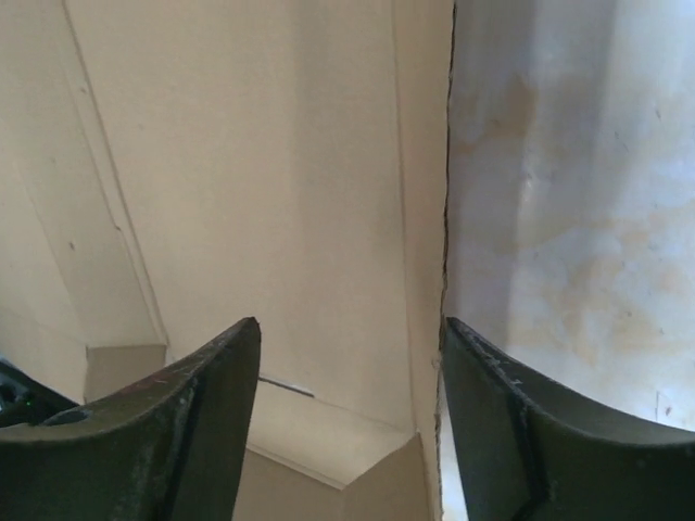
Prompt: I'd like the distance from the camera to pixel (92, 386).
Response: 31.7cm

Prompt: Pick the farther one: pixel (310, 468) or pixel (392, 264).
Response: pixel (310, 468)

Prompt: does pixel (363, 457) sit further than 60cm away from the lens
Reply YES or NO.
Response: NO

